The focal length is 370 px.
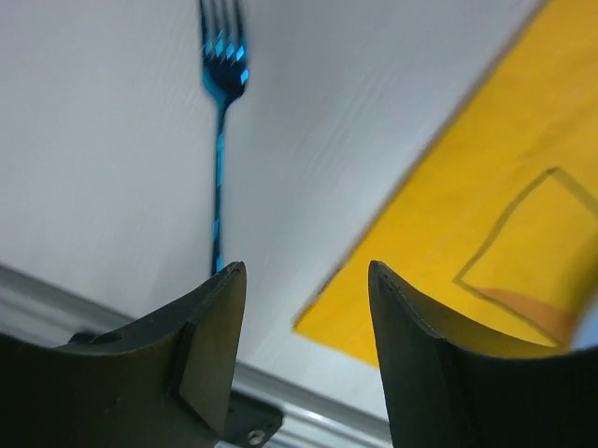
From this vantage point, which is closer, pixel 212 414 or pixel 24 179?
pixel 212 414

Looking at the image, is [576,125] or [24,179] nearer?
[576,125]

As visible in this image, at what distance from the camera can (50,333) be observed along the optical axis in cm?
30.6

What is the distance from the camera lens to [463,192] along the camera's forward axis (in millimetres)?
214

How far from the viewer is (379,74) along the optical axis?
18.6 cm

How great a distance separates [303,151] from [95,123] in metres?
0.123

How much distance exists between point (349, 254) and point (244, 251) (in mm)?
72

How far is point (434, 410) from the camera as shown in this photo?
7.3 cm

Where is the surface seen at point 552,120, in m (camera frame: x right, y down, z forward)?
(0.131, -0.055, 0.190)

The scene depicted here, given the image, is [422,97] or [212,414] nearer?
[212,414]

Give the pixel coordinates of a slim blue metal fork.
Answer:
(220, 159)

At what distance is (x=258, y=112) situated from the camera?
20.1 centimetres

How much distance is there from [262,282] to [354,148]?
4.60 inches

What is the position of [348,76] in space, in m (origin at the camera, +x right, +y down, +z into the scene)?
(0.023, -0.077, 0.188)

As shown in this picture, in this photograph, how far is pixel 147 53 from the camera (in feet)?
0.624

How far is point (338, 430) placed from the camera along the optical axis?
35.0cm

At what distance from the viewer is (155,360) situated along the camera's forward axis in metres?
0.064

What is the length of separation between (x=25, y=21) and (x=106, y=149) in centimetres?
7.2
